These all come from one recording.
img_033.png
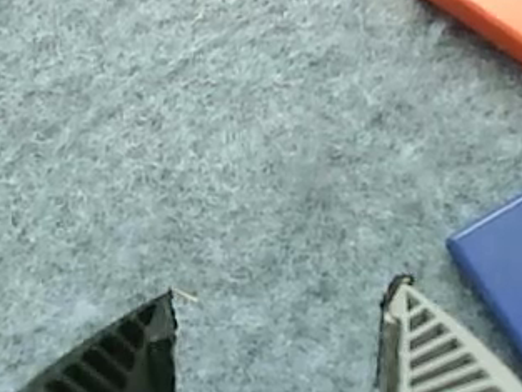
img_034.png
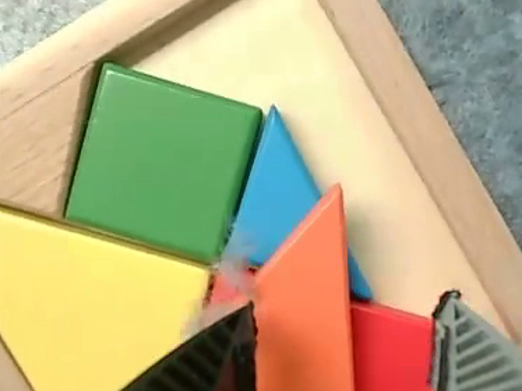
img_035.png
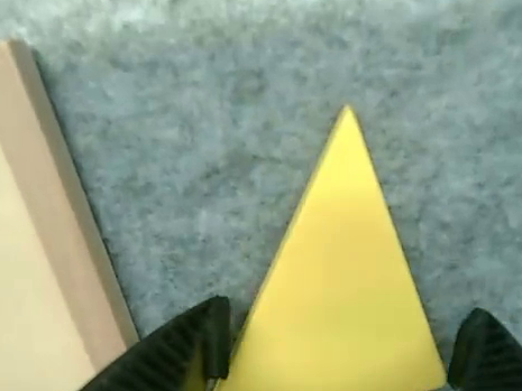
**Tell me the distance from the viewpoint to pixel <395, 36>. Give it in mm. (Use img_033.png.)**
155

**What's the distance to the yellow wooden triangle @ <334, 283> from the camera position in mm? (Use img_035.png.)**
108

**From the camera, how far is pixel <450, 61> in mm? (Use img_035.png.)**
106

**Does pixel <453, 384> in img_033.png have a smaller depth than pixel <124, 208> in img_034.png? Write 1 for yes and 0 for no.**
1

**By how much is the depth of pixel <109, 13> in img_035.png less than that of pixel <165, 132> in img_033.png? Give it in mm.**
53

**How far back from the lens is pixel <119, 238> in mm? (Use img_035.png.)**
120

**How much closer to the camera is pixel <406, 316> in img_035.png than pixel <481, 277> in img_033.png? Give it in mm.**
24

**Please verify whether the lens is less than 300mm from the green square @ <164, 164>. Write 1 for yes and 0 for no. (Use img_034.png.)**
1

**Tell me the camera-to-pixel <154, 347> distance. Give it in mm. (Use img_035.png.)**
99

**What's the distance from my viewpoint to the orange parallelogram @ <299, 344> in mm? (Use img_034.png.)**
131

